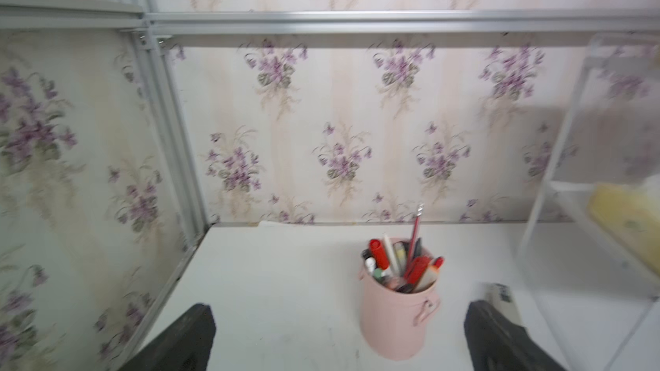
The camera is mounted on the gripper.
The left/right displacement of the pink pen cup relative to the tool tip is 6.3 cm to the right.
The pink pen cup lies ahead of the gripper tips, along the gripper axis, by 14.0 cm.
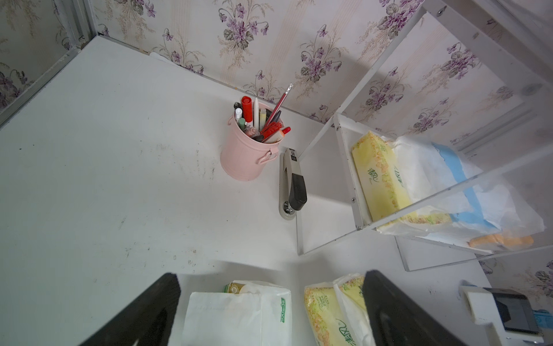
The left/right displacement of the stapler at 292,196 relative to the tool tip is 3.6 cm to the right.
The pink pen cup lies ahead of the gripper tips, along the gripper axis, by 24.3 cm.
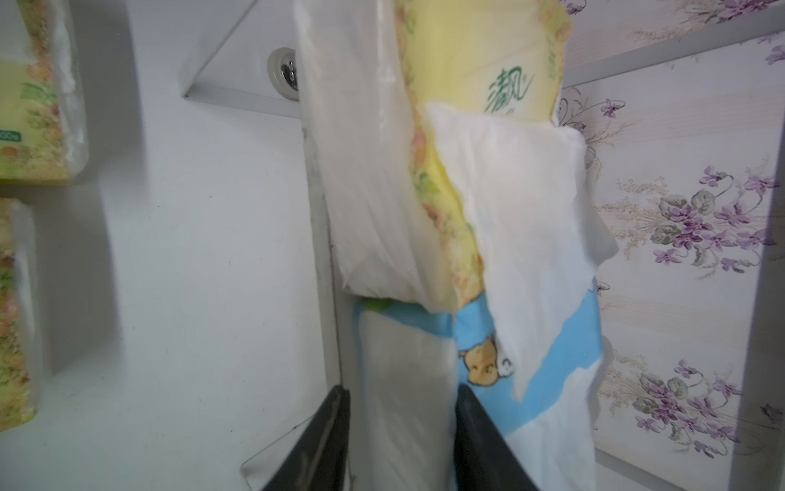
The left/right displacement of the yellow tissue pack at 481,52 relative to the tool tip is 2.8 cm to the right.
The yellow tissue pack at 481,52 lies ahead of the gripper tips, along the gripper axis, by 4.7 cm.
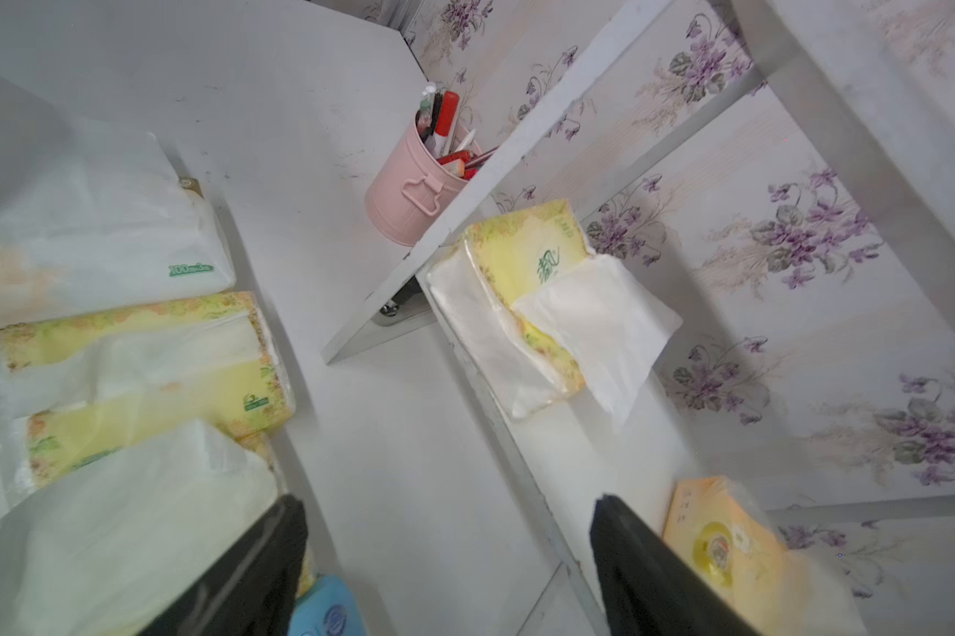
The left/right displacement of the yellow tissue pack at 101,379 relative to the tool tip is 18.6 cm to the left.
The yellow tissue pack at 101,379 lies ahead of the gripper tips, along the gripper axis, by 9.6 cm.
